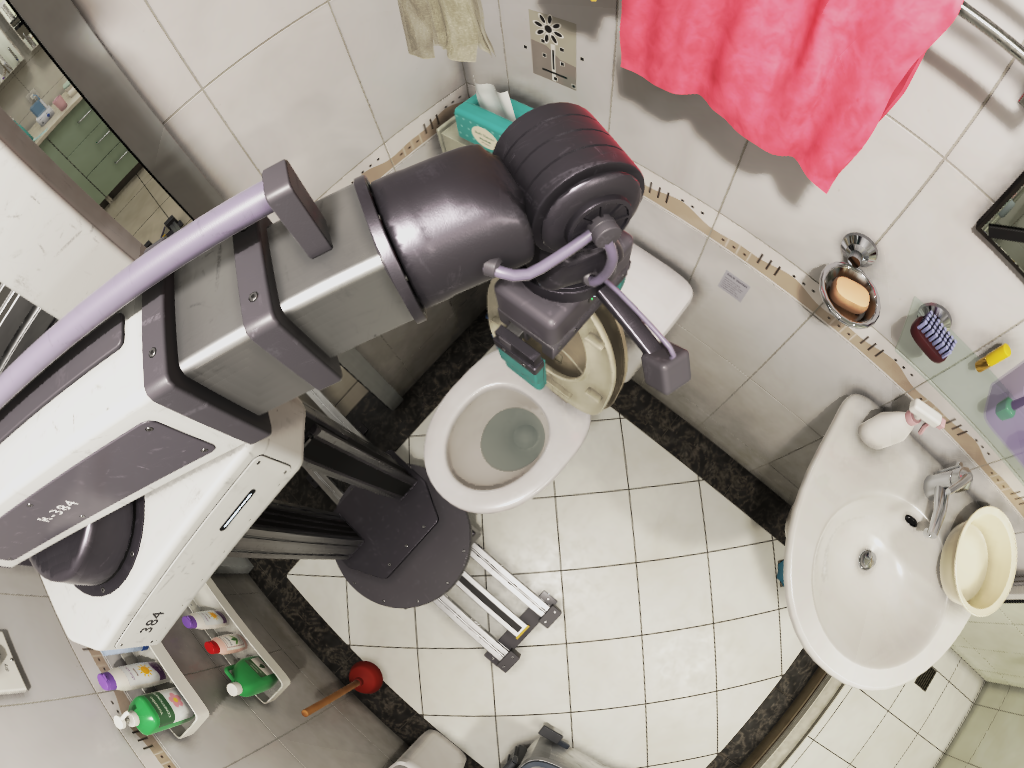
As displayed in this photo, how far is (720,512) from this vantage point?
1501 mm

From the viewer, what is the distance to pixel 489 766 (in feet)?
4.180

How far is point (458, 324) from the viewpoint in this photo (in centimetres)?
173.4

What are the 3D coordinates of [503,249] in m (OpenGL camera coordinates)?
(-0.004, 0.063, -0.223)

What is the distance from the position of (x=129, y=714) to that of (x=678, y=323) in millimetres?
1489

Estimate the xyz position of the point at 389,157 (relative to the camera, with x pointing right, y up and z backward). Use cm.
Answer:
(-26.6, 49.1, -95.0)

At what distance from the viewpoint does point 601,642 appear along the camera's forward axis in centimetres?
139.8

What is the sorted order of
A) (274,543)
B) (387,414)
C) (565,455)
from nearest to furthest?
(274,543), (565,455), (387,414)

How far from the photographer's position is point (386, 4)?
659 millimetres

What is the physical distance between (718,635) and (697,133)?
1.472m

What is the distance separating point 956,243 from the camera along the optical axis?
17.34 inches

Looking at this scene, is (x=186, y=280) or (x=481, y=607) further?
(x=481, y=607)

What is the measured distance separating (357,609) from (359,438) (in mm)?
747

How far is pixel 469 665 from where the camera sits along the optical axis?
1406 mm

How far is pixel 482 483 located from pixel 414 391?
54.2 cm

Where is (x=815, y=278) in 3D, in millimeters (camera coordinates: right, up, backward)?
(528, 184, -716)

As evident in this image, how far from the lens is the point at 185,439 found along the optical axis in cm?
21.7

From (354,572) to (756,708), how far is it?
141.8cm

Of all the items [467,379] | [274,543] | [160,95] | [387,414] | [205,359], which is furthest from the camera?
[387,414]

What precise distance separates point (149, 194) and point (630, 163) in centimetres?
343.8

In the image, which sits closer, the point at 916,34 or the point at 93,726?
the point at 916,34

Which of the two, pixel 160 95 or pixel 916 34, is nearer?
pixel 916 34

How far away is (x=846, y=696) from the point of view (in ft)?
3.956
